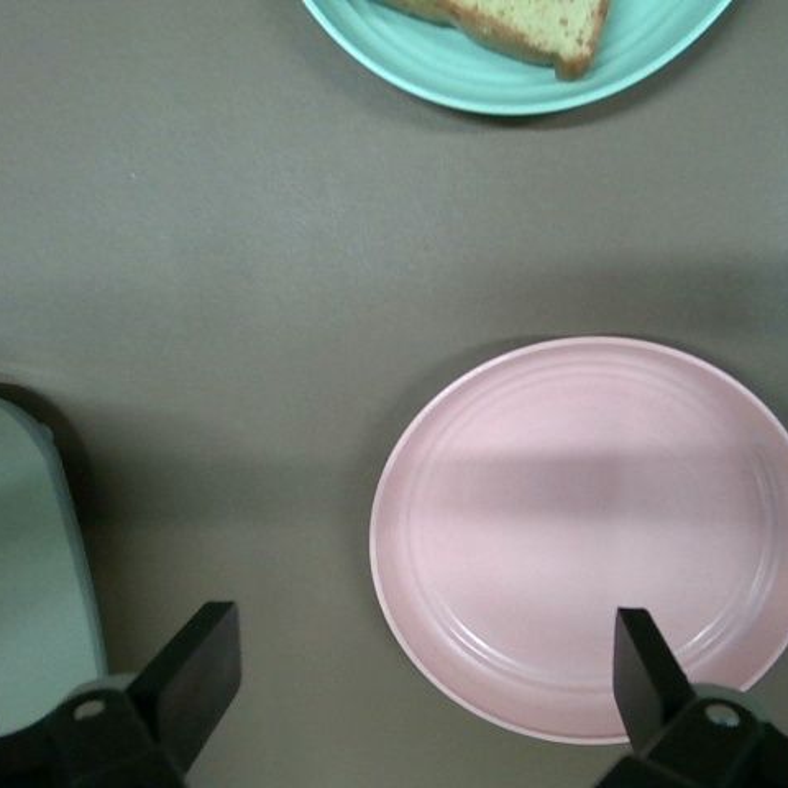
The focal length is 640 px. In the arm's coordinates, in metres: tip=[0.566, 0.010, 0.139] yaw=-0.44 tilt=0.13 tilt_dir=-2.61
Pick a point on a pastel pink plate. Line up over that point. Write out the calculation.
Pastel pink plate: at (588, 476)
Where the gripper would land: (467, 475)
Gap right in the image ≈ 0.057 m
Gap up in the image ≈ -0.001 m
Image right, in the arm's axes = (cos(yaw), sin(yaw)) = (cos(-0.44), sin(-0.44)) = (0.905, -0.426)
Image up, in the arm's axes = (-sin(yaw), cos(yaw)) = (0.426, 0.905)
Move = gap right × image right + gap up × image up = 0.057 × (0.905, -0.426) + (-0.001) × (0.426, 0.905) = (0.051, -0.025) m
Goal = tip + move = (0.566, 0.010) + (0.051, -0.025) = (0.617, -0.015) m
Length of the move = √(0.051² + (-0.025)²) = 0.057 m
Lined up before moving (within 0.02 m)? 0.057 ≥ 0.02, so no
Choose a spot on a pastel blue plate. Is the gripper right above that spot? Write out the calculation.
Pastel blue plate: at (432, 61)
Where the gripper would land: (467, 475)
Gap right in the image ≈ -0.010 m
Gap up in the image ≈ 0.178 m
Image right, in the arm's axes = (cos(yaw), sin(yaw)) = (cos(-0.44), sin(-0.44)) = (0.905, -0.426)
Image up, in the arm's axes = (-sin(yaw), cos(yaw)) = (0.426, 0.905)
Move = gap right × image right + gap up × image up = -0.010 × (0.905, -0.426) + 0.178 × (0.426, 0.905) = (0.067, 0.165) m
Goal = tip + move = (0.566, 0.010) + (0.067, 0.165) = (0.633, 0.175) m
Length of the move = √(0.067² + 0.165²) = 0.178 m
Lined up (within 0.02 m)? 0.178 ≥ 0.02, so no
